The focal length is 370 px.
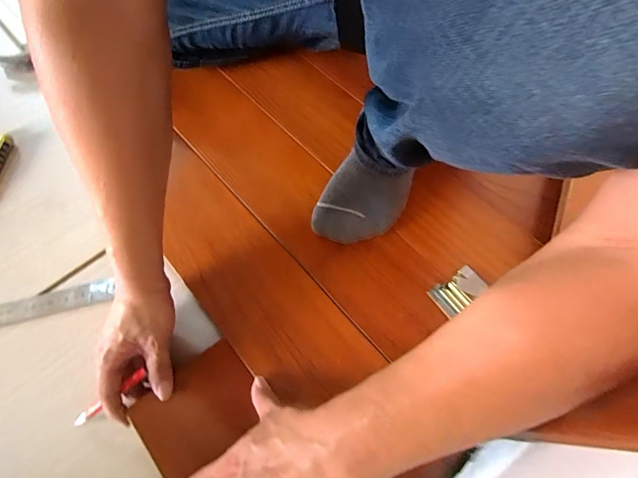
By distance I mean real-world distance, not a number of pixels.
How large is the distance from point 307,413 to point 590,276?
214mm

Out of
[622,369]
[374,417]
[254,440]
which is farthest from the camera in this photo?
[254,440]

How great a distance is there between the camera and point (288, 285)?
457 mm

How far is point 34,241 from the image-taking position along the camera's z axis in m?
0.48

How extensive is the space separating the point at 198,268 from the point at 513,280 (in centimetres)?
34.1

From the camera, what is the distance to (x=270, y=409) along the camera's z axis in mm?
352

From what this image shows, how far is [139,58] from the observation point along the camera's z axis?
0.27 metres

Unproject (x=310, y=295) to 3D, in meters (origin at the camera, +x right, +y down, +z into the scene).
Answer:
(-0.012, 0.070, 0.458)

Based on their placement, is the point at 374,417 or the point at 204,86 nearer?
the point at 374,417

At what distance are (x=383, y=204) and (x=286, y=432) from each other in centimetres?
29.8

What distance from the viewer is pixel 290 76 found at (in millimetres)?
609

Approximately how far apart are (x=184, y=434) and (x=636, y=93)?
16.43 inches

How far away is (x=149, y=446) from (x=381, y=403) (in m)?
0.25

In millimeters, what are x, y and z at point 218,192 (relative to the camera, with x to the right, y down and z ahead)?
(-141, -65, 498)

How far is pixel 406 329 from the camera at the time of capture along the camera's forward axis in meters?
0.45

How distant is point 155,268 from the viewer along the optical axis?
358mm

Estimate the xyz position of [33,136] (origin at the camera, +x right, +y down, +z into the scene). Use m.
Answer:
(-0.458, -0.164, 0.542)

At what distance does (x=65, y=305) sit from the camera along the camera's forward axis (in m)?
0.44

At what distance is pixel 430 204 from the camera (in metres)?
0.54

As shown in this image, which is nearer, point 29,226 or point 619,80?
point 619,80

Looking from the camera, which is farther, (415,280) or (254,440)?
(415,280)

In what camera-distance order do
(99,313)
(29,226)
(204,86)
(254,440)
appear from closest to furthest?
(254,440)
(99,313)
(29,226)
(204,86)

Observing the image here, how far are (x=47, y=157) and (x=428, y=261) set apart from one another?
1.923ft
